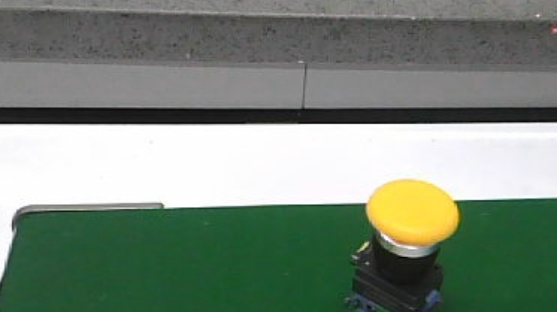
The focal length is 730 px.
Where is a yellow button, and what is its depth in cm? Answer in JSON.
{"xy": [411, 211], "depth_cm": 29.6}
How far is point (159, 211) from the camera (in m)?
0.40
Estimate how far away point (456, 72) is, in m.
0.58
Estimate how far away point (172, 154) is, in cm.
55.2
